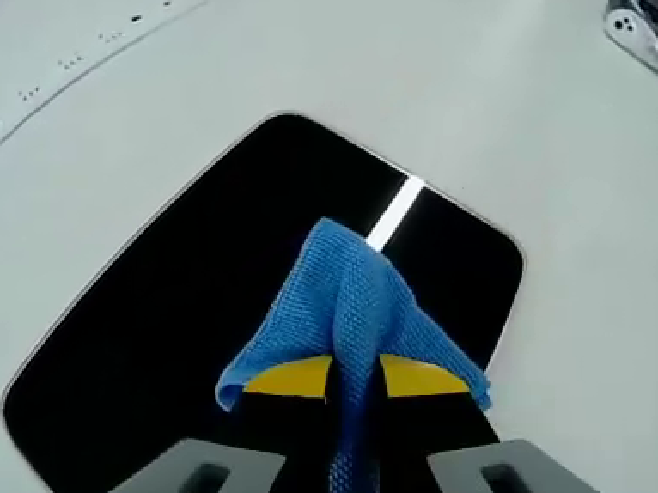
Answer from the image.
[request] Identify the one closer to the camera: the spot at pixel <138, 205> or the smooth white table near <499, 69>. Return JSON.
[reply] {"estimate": "spot at pixel <138, 205>"}
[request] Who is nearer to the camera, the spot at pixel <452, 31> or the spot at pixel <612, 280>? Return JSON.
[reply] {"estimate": "spot at pixel <612, 280>"}
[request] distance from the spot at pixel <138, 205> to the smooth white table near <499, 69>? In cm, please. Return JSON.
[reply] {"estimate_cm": 28.7}
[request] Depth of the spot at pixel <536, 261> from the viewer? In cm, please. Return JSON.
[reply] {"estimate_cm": 17.7}
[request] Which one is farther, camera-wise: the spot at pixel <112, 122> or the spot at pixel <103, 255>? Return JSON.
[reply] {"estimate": "spot at pixel <112, 122>"}
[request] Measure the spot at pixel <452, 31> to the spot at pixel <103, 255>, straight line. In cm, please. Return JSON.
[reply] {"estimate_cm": 32.3}
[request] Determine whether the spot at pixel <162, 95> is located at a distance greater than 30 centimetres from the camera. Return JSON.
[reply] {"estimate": false}
